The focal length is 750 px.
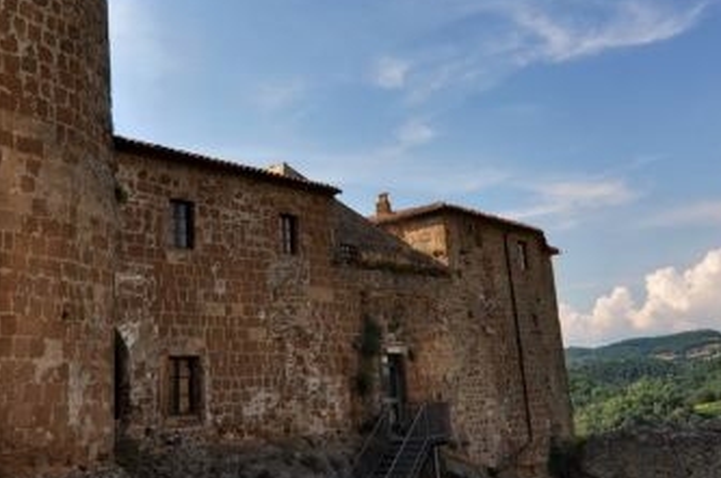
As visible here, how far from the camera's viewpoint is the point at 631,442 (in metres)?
25.0

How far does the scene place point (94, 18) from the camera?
8.80 m

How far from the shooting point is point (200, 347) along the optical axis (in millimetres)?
15328

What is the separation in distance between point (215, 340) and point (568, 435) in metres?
15.7

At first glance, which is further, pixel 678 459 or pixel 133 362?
pixel 678 459

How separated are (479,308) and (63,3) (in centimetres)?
1785

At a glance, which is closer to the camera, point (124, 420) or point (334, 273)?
point (124, 420)

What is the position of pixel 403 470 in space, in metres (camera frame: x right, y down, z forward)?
(0.97, 5.43, 18.07)

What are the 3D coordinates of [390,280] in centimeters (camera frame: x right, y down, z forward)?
(77, 110, 2055)

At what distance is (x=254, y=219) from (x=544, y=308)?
14500 mm

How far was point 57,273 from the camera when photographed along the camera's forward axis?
7594 millimetres

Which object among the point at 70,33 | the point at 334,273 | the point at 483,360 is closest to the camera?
the point at 70,33

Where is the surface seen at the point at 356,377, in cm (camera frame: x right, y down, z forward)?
(-15, 343, 1893)

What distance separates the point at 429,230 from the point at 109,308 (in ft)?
52.3

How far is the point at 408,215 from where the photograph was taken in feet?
78.6

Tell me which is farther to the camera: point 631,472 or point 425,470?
point 631,472

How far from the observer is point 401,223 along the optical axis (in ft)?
79.6

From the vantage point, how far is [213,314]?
51.5 ft

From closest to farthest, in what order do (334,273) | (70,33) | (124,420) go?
(70,33), (124,420), (334,273)

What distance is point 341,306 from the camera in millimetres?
18823

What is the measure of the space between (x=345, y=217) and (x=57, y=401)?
50.1 feet

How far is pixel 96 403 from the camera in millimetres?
7960

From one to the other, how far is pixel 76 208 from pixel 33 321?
1.35 meters
